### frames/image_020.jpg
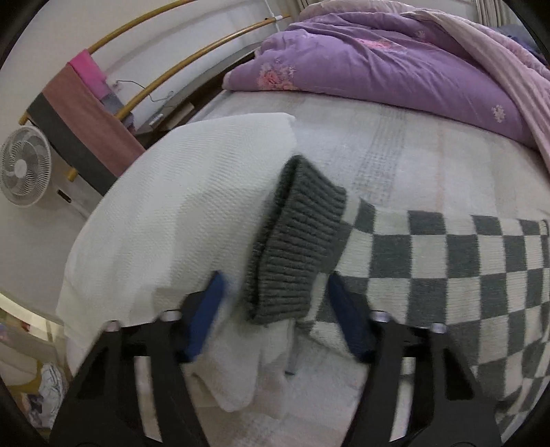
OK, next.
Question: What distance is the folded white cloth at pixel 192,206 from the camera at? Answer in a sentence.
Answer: I'd say 16.4 centimetres.

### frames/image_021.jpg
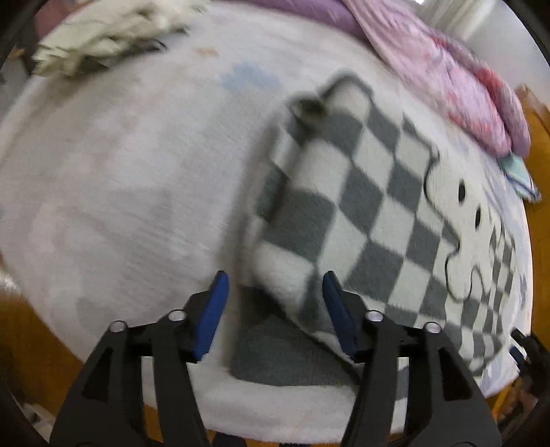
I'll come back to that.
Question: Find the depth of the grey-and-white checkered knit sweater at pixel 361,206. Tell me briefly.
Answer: 18.5 centimetres, roughly.

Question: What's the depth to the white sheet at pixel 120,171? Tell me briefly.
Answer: 17.3 centimetres or so.

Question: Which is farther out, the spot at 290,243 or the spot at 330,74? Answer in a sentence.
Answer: The more distant is the spot at 330,74.

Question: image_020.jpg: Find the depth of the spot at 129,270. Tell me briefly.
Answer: 14.6 centimetres or so.

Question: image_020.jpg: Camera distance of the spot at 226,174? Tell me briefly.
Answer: 17.0 centimetres.

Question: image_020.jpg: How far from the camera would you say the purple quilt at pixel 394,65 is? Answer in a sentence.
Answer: It's 29.5 centimetres away.

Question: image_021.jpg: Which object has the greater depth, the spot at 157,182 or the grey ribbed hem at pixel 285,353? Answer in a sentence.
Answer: The spot at 157,182 is farther.

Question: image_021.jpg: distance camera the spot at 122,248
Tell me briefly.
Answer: Roughly 15.4 centimetres.

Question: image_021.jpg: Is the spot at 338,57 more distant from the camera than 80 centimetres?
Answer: no

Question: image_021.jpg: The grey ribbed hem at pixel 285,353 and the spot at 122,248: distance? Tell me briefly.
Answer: Close to 17.0 centimetres.

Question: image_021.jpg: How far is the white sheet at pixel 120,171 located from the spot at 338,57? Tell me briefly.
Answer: Approximately 44.9 centimetres.

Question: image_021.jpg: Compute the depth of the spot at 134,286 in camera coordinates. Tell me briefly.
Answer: Approximately 14.8 centimetres.

